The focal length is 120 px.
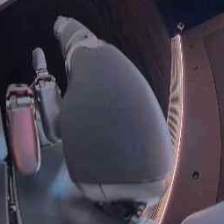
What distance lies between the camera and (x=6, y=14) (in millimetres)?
135

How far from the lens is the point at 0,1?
4.01 inches

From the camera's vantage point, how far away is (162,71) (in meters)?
1.842

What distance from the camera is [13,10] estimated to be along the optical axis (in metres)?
0.146
